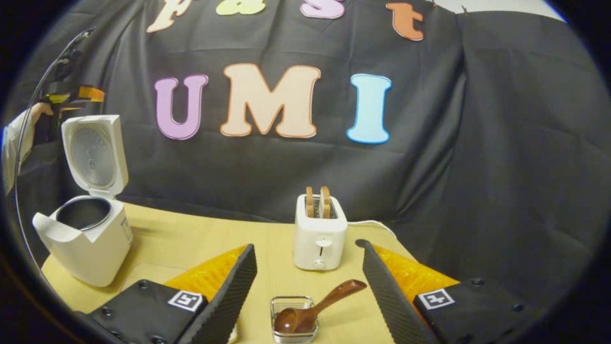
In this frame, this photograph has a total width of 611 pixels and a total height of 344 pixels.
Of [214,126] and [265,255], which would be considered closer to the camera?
[265,255]

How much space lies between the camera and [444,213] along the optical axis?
81.5 cm

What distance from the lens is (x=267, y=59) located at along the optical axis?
2.407 ft

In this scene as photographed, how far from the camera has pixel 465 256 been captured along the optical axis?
2.081 ft

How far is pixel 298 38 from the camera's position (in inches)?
28.58

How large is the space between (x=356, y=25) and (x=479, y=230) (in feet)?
3.931

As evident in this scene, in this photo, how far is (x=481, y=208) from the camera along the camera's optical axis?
0.635 metres

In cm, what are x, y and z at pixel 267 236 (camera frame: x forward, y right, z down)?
(68.7, -13.5, 25.6)

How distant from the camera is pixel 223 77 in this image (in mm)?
720

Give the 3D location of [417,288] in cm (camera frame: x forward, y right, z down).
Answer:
(8.1, 5.8, 7.1)

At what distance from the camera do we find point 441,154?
805mm

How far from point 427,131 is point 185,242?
1.069 m

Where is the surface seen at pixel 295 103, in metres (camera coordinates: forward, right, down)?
(0.784, -0.041, -0.307)

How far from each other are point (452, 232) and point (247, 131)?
1.036 metres

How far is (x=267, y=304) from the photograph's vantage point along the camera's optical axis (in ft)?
1.258

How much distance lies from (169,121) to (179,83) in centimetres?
19.3

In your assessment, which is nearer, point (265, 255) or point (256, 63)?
point (265, 255)

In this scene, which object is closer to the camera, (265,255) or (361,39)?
(265,255)

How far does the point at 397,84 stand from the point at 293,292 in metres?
0.958

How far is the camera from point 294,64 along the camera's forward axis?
0.751 meters

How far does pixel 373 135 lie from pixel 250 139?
501mm
